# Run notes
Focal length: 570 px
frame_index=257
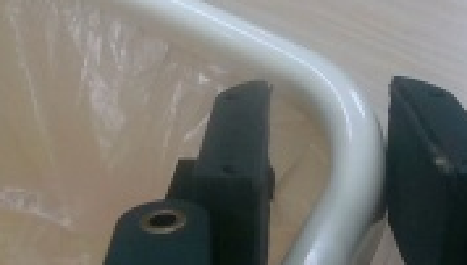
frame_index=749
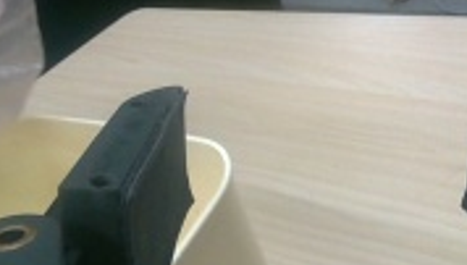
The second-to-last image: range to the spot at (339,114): 10.0 centimetres
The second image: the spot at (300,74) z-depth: 50.3 centimetres
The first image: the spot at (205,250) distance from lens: 6.5 centimetres
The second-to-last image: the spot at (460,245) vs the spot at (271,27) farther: The spot at (271,27)
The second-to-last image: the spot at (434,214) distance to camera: 7.5 centimetres
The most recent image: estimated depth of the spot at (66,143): 27.7 centimetres
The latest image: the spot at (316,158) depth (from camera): 41.0 centimetres
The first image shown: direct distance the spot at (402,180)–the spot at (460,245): 1.6 centimetres
